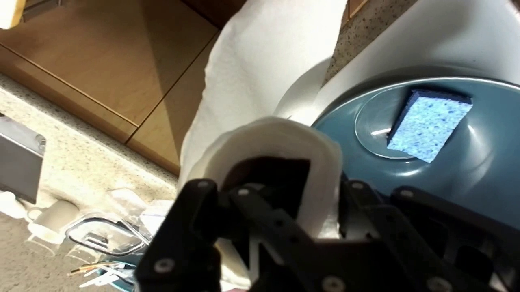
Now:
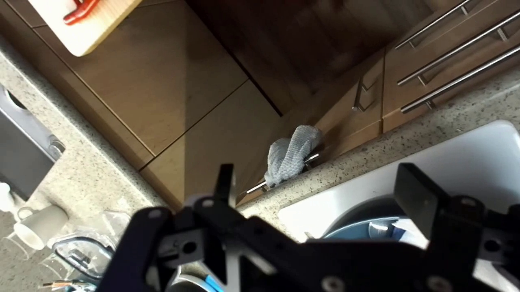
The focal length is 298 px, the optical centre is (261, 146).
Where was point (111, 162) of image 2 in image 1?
[93, 140]
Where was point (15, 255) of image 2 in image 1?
[43, 255]
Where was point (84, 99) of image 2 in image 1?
[47, 85]
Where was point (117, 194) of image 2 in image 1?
[111, 171]
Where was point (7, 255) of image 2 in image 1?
[36, 257]
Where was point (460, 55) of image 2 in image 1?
out of view
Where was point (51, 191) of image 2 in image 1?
[51, 186]
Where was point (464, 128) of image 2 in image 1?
out of view
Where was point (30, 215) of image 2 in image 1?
[40, 214]
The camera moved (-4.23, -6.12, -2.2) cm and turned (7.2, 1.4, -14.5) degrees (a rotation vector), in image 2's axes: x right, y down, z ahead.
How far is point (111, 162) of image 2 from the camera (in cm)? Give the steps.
Same point in image 1: (93, 140)
Lens distortion: small
Without the rotation = (93, 140) rotated by (-7.2, -1.4, 14.5) degrees = (86, 134)
Disparity in y = 134 − 162 = -28 px
Pixels from centre = 134 − 146 = -12 px
Depth = (focal length × move down − pixels from centre × move ahead) / disparity = (298 × (-6.12) − (-12) × (-2.2)) / (-28) = (-1823.76 − 26.4) / (-28) = -1850.16 / (-28) = 66.1 cm
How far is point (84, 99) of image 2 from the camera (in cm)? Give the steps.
Same point in image 1: (47, 85)
Lens distortion: small
Without the rotation = (47, 85) rotated by (-7.2, -1.4, 14.5) degrees = (60, 71)
Disparity in y = 71 − 99 = -28 px
Pixels from centre = 71 − 146 = -75 px
Depth = (focal length × move down − pixels from centre × move ahead) / disparity = (298 × (-6.12) − (-75) × (-2.2)) / (-28) = (-1823.76 − 165) / (-28) = -1988.76 / (-28) = 71.0 cm
